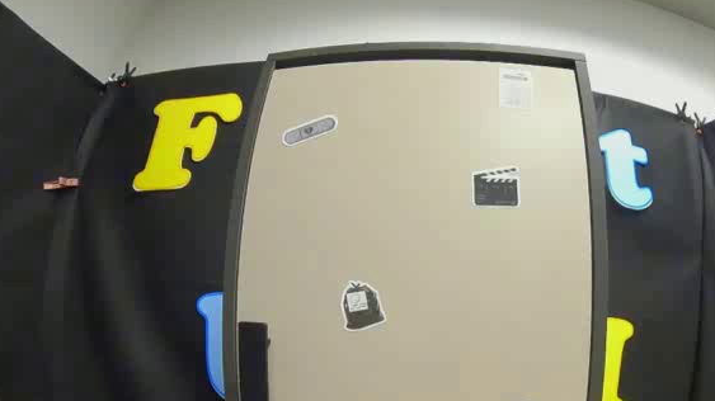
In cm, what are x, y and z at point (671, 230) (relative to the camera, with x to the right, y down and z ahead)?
(79.3, 4.3, 81.5)

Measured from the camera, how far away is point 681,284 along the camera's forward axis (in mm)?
762

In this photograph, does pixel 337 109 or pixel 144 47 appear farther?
pixel 144 47

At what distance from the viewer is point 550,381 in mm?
296

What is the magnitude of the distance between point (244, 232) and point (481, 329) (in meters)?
0.261

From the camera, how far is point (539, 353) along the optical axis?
0.307 metres

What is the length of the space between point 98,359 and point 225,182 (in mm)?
590

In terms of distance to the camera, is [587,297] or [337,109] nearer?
[587,297]

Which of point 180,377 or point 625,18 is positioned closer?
point 180,377

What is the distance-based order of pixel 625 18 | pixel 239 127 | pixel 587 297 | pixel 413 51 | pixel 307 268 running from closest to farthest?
pixel 587 297
pixel 307 268
pixel 413 51
pixel 239 127
pixel 625 18

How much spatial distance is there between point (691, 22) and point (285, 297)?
2.218 m

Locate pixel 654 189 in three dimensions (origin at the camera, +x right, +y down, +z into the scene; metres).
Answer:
(0.760, -0.076, 0.860)

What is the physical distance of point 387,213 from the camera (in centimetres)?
38.4

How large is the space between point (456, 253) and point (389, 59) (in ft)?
0.897

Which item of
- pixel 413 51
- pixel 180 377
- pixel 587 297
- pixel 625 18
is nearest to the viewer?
pixel 587 297

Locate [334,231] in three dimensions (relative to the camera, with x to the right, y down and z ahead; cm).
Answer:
(-2.2, 3.3, 39.0)

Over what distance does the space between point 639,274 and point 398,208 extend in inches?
30.66

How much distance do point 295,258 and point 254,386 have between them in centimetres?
14.4

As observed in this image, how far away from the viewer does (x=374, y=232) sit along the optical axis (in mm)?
381

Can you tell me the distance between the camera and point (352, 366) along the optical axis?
34.2 cm

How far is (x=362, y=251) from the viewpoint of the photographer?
0.377 meters

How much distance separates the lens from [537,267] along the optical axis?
33.4 cm

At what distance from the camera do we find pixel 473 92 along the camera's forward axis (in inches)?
16.26
